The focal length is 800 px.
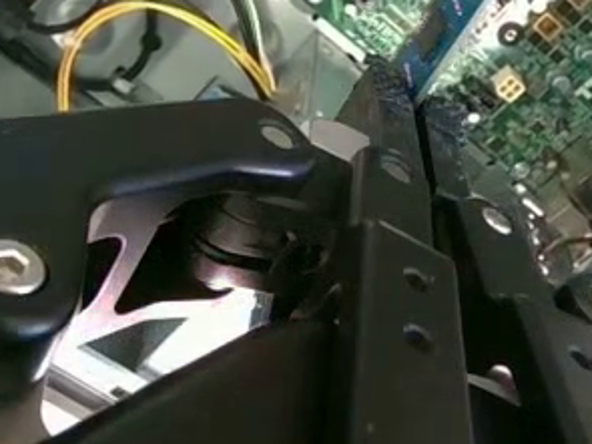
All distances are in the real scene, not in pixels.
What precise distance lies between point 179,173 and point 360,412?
0.136 feet

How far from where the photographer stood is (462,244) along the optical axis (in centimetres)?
10.9

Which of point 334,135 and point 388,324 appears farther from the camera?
point 334,135

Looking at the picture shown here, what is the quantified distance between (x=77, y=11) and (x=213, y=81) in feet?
0.22

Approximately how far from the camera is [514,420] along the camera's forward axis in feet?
0.28

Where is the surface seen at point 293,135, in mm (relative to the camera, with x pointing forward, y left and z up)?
(116, 0, 13)

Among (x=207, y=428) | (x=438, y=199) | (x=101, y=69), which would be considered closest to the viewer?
(x=207, y=428)

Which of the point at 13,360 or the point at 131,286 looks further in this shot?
the point at 131,286

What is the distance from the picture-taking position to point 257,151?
109 millimetres

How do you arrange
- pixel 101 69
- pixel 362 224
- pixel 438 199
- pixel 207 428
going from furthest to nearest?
pixel 101 69, pixel 438 199, pixel 362 224, pixel 207 428

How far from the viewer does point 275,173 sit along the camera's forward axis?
0.356 ft

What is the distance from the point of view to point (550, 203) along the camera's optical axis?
374 mm

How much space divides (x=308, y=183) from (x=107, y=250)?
30 mm

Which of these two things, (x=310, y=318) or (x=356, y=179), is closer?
(x=310, y=318)

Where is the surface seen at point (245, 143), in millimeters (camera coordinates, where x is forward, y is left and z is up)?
(109, 7, 11)

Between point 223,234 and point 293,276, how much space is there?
0.01 metres

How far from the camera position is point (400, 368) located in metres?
0.08

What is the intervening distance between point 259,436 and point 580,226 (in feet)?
1.01

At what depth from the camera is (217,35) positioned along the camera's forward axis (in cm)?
32.9

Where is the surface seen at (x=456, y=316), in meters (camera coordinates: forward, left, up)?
(0.088, -0.018, -0.010)

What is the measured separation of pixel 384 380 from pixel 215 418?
16mm

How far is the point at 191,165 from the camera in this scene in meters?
0.10

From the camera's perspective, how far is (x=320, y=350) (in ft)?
0.28
